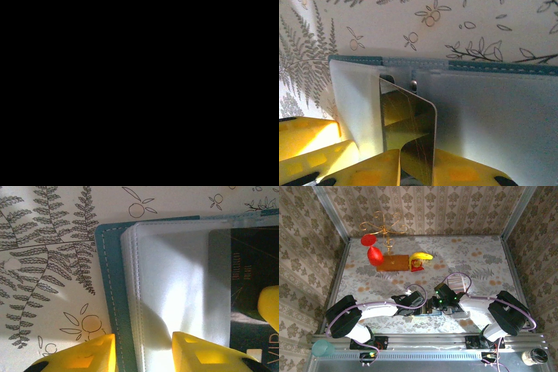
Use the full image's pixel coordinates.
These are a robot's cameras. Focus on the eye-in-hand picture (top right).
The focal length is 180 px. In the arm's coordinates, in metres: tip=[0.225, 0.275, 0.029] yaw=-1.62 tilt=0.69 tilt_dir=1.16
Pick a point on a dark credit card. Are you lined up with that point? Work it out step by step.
Dark credit card: at (406, 117)
Going straight down, the gripper lands at: (415, 157)
Offset right in the picture ≈ -0.008 m
Offset up in the picture ≈ 0.020 m
Picture right, in the arm's axes = (cos(yaw), sin(yaw)) = (cos(-1.62), sin(-1.62)) = (-0.049, -0.999)
Picture up, in the arm's axes = (-sin(yaw), cos(yaw)) = (0.999, -0.049)
Move = offset right * picture right + offset up * picture up = -0.008 * (-0.049, -0.999) + 0.020 * (0.999, -0.049) = (0.020, 0.007) m
New position = tip + move = (0.225, 0.275) + (0.020, 0.007) = (0.245, 0.282) m
Distance to move = sqrt(0.020^2 + 0.007^2) = 0.021 m
Lined up (within 0.02 m)? 0.021 >= 0.02, so no
